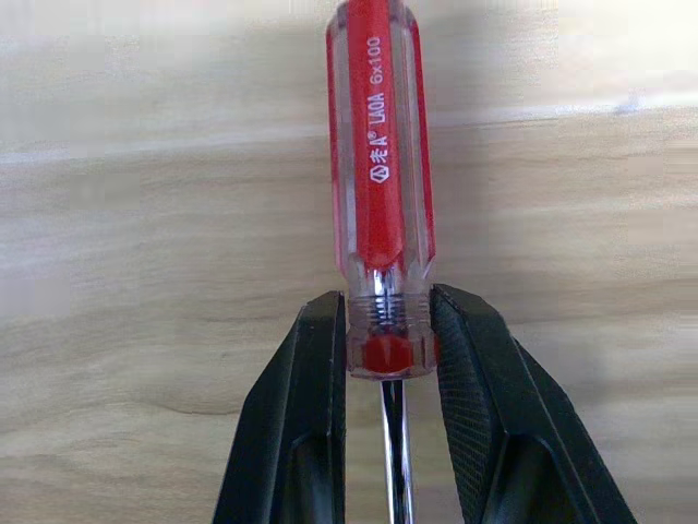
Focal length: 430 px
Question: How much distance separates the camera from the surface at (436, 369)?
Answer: 0.100 meters

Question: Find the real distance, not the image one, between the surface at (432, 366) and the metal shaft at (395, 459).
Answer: 0.021 meters

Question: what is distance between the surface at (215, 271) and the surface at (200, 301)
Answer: 0.009 meters

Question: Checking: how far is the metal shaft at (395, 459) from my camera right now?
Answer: 0.090 meters

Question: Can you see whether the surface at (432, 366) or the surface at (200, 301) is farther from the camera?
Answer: the surface at (200, 301)

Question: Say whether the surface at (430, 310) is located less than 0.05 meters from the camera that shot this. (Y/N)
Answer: N

